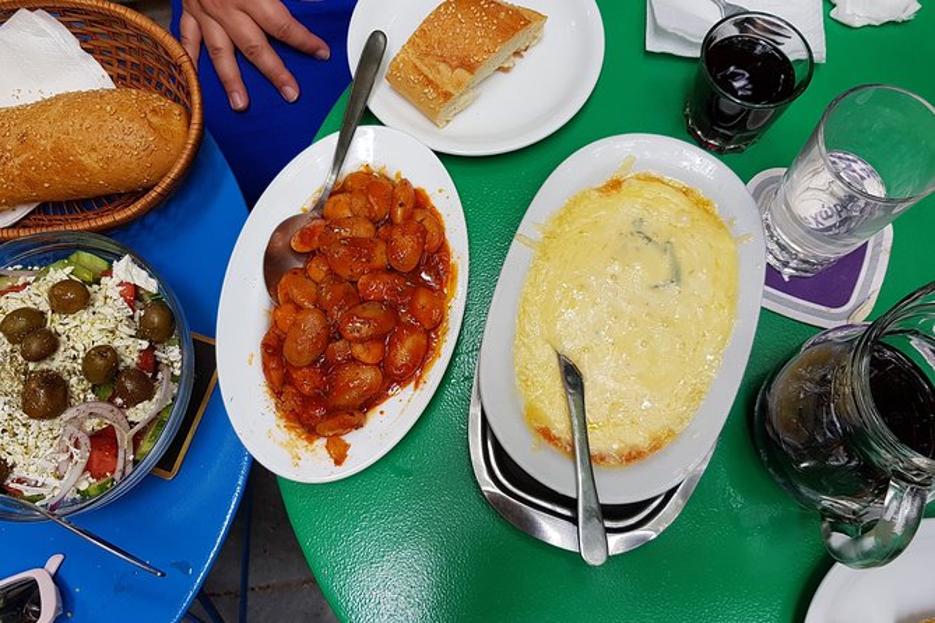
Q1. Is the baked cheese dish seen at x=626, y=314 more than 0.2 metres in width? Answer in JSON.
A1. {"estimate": false}

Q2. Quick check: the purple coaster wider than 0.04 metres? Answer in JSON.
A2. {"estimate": true}

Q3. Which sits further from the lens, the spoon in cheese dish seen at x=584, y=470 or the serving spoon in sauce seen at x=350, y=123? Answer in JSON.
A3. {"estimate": "serving spoon in sauce"}

